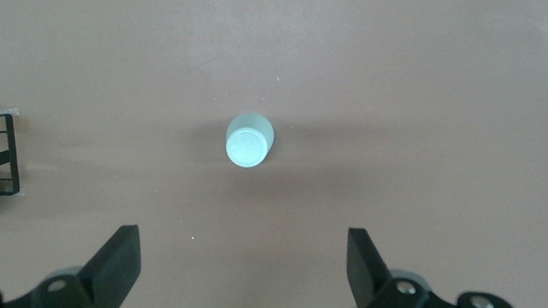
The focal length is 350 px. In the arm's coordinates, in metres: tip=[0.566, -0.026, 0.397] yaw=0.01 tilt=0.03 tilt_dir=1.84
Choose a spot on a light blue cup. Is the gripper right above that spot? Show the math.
Light blue cup: at (251, 131)
Going straight down, the gripper lands at: (262, 129)
Gap right in the picture ≈ -0.015 m
Gap up in the picture ≈ 0.000 m
Picture right, in the arm's axes = (cos(yaw), sin(yaw)) = (cos(0.01), sin(0.01)) = (1.000, 0.010)
Picture up, in the arm's axes = (-sin(yaw), cos(yaw)) = (-0.010, 1.000)
Move = gap right × picture right + gap up × picture up = -0.015 × (1.000, 0.010) + 0.000 × (-0.010, 1.000) = (-0.015, 0.000) m
Target = tip + move = (0.566, -0.026) + (-0.015, 0.000) = (0.551, -0.026) m
Distance to move = √((-0.015)² + 0.000²) = 0.015 m
Lined up (within 0.02 m)? 0.015 < 0.02, so yes
